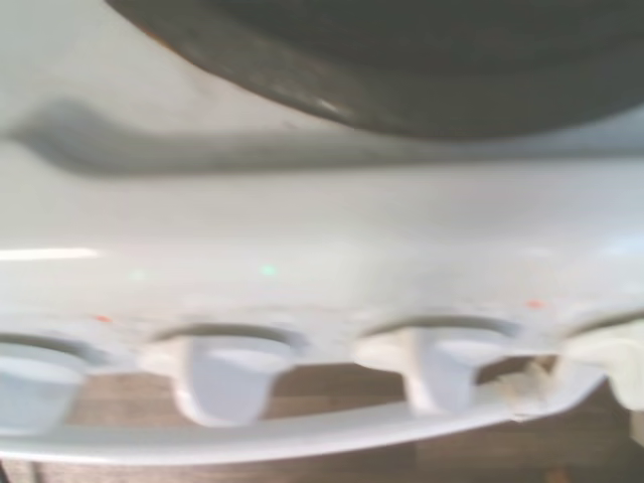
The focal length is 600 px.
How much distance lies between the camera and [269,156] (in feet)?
0.488

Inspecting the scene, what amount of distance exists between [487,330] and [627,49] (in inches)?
3.36

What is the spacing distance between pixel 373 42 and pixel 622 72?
58 millimetres

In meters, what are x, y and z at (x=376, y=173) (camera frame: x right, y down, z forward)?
(0.011, -0.016, 0.138)

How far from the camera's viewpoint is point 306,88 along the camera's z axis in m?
0.142

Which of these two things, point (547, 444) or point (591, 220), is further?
point (547, 444)

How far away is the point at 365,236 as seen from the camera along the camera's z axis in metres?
0.139

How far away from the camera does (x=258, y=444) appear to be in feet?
0.948

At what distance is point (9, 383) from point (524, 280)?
6.23 inches

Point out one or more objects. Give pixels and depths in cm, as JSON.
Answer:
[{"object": "knobs", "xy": [226, 372], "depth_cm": 18.4}]

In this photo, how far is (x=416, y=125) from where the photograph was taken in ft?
0.468

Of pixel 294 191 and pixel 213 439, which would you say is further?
pixel 213 439

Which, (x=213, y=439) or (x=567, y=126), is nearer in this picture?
(x=567, y=126)

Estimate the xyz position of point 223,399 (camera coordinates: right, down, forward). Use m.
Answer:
(-0.033, 0.048, 0.186)

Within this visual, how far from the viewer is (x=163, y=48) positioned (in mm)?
146

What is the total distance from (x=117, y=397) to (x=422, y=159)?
1074mm

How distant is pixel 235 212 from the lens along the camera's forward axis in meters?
0.137

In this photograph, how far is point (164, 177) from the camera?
14.0 centimetres
